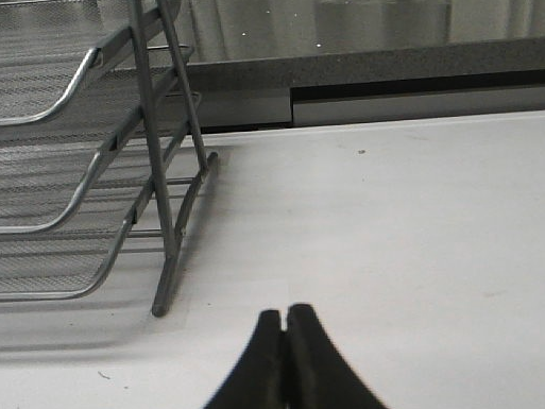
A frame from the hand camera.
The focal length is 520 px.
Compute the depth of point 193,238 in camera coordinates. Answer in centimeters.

~48.5 centimeters

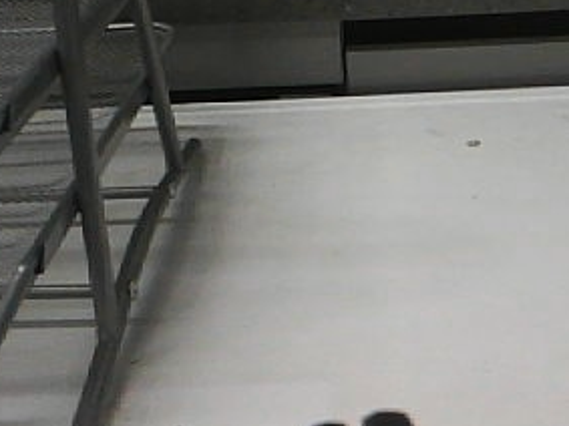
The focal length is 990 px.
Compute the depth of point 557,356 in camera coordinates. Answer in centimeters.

~41.8 centimeters

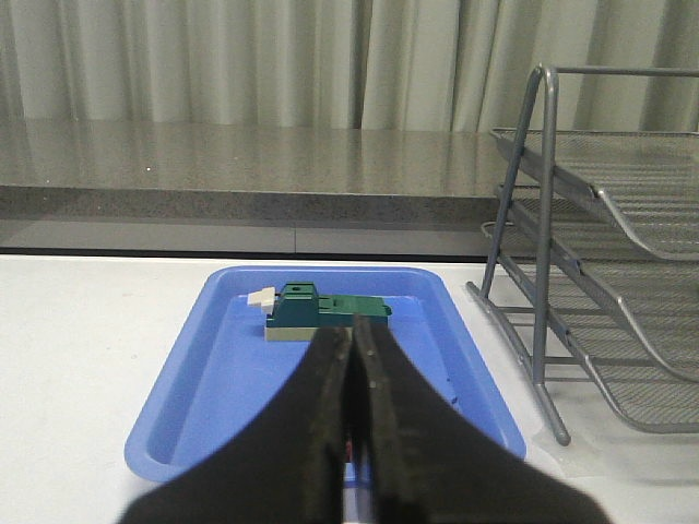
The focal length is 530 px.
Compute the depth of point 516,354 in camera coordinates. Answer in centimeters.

~52.2 centimeters

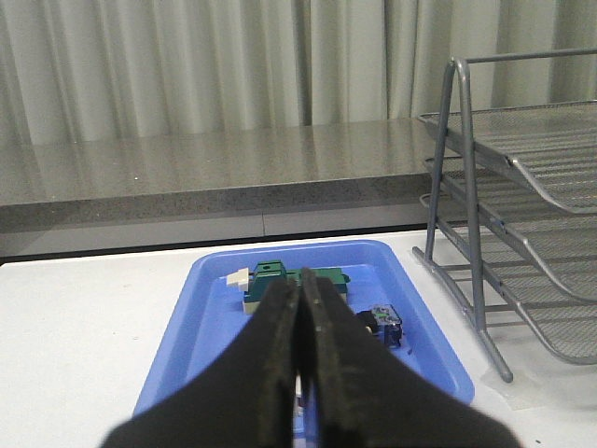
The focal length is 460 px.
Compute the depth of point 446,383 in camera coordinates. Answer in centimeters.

~37.2 centimeters

